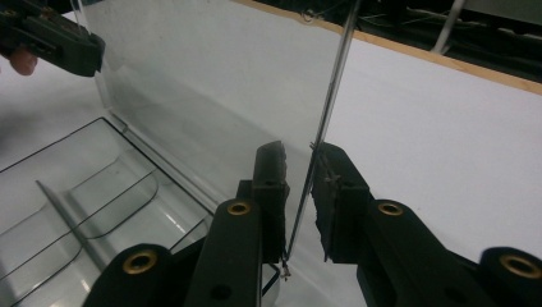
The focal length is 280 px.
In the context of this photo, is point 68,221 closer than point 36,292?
No

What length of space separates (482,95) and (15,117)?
494 mm

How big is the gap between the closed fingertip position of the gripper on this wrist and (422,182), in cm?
15.7

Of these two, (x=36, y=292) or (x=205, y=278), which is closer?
(x=205, y=278)

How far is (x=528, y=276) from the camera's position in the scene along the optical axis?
0.05 metres

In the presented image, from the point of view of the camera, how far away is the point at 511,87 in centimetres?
29.6

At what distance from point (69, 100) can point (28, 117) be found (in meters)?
0.04

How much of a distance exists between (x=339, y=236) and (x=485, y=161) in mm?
222

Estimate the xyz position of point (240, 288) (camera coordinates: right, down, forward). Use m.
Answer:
(-0.005, 0.024, 0.049)

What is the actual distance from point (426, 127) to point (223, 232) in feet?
0.84

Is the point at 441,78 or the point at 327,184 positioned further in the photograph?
the point at 441,78

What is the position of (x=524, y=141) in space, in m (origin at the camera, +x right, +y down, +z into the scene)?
(0.226, -0.011, 0.244)

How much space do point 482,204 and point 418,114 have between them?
10.3 cm

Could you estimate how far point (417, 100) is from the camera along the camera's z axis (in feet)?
0.94

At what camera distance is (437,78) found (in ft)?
1.03

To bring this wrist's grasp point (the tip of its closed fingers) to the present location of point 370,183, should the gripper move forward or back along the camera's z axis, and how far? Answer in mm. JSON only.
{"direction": "forward", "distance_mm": 108}

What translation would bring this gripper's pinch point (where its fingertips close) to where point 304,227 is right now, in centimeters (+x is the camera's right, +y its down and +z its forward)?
(1.6, 4.4, 8.6)

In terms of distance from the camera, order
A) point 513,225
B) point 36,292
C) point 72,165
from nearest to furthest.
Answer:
point 36,292 < point 513,225 < point 72,165

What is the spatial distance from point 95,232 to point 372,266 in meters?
0.20

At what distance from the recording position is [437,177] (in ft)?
0.73

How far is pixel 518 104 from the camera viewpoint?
27.7cm

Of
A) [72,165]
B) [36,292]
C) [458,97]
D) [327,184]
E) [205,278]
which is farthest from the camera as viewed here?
[458,97]

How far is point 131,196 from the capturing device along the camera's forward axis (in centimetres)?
21.6

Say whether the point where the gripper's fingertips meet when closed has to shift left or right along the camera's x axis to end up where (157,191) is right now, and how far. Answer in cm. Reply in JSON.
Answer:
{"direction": "left", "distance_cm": 9.8}

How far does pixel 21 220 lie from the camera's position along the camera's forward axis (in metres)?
0.21

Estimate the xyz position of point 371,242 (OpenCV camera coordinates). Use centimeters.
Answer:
(2.5, 2.2, 6.8)

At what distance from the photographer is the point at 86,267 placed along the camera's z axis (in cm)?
18.0
